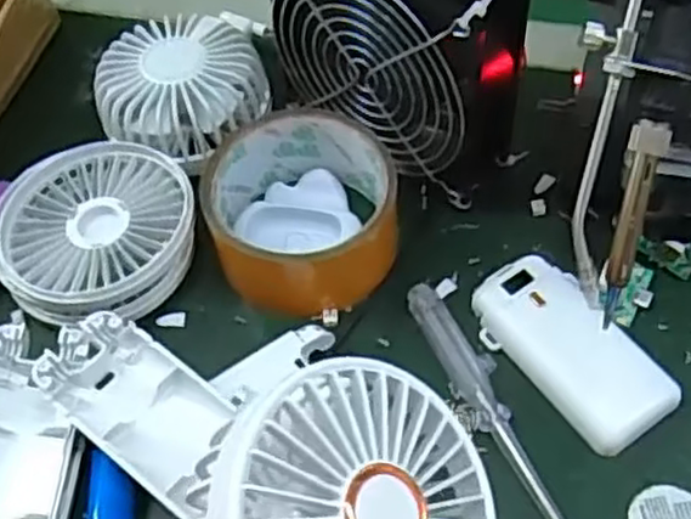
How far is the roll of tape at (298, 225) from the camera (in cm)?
39.8
